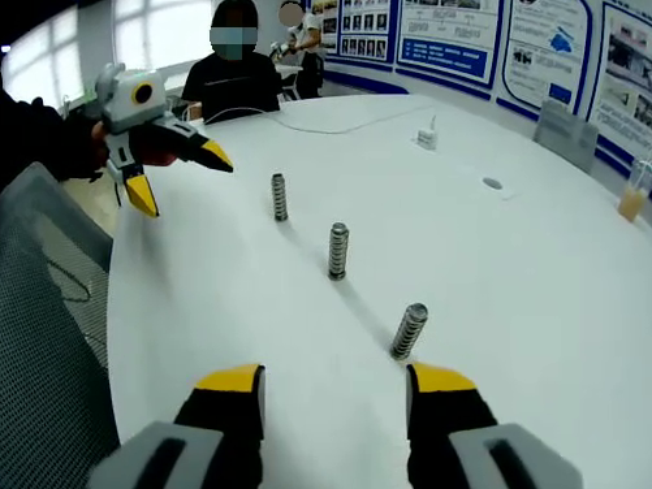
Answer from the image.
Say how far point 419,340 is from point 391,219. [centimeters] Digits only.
16.5
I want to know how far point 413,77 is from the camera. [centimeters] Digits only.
234.3
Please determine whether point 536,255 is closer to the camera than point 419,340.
No.
